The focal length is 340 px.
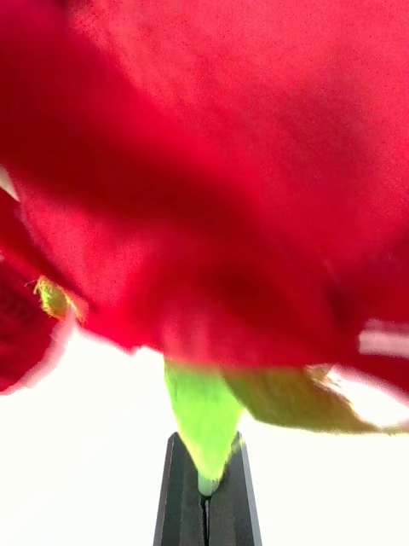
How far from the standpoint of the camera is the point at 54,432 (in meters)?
0.258

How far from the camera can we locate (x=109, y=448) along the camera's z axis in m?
0.241

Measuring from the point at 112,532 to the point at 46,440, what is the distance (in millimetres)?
86

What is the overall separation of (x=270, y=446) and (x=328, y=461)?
0.108 ft

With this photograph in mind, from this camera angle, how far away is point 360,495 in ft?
0.606

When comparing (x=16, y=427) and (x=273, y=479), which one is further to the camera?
(x=16, y=427)

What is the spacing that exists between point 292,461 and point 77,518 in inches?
7.28

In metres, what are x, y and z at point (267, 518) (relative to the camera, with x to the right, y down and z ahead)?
(0.042, 0.152, 0.206)

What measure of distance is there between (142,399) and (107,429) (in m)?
0.041

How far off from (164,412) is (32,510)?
16.9cm

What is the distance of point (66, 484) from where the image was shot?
261 millimetres

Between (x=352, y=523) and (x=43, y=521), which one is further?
(x=43, y=521)

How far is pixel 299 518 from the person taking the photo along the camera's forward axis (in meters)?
0.199

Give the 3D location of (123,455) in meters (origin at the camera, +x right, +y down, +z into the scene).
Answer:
(-0.054, 0.129, 0.238)

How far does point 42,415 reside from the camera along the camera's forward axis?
10.25 inches

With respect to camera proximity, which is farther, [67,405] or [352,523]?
[67,405]

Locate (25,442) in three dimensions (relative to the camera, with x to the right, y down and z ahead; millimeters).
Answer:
(-142, 137, 270)

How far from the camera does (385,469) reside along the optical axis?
0.179 metres

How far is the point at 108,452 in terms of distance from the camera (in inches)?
9.54

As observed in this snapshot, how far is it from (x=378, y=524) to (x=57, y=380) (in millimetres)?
224

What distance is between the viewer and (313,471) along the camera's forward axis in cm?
19.2
